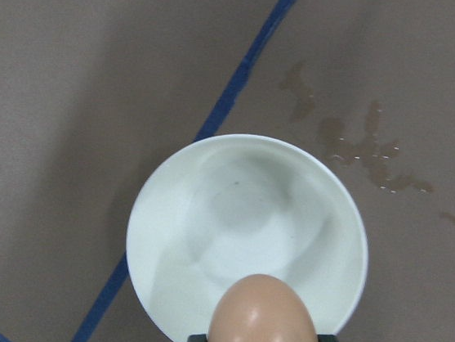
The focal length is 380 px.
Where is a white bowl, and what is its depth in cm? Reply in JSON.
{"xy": [239, 205], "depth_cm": 24.5}
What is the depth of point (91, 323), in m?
0.274
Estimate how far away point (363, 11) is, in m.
0.222
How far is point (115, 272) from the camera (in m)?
0.267
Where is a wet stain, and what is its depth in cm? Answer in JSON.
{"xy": [292, 83], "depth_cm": 23.3}
